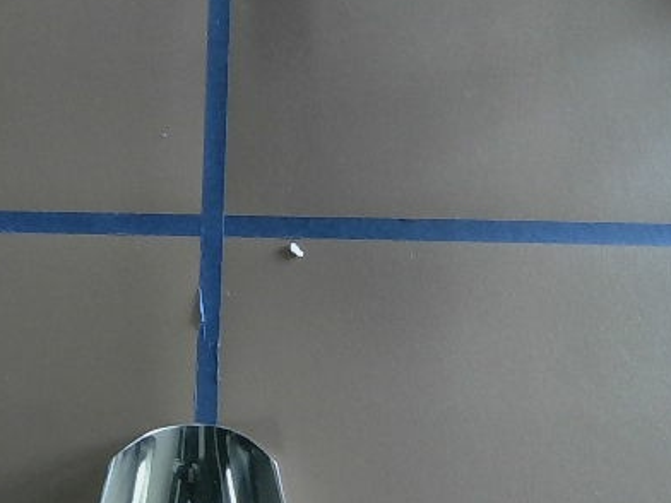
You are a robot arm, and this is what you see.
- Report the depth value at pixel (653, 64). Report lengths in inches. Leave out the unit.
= 15.2
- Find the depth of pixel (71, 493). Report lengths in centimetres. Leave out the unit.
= 33.6
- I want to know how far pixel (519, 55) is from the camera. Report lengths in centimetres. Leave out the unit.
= 38.0
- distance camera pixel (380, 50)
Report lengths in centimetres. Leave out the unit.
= 37.4
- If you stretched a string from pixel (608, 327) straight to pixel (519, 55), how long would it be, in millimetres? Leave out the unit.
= 131
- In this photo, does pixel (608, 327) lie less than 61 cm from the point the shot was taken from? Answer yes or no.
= yes
